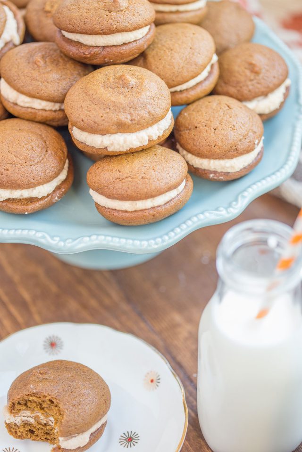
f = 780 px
How far away does the cream filling near (x=124, y=137) sit from the point where this was shot? Answer: 0.475 m
In this picture, how far from the camera is the point at (x=172, y=334)? Answer: 0.521 m
Between the point at (x=197, y=252) and the point at (x=217, y=342), which is nearer the lens? Answer: the point at (x=217, y=342)
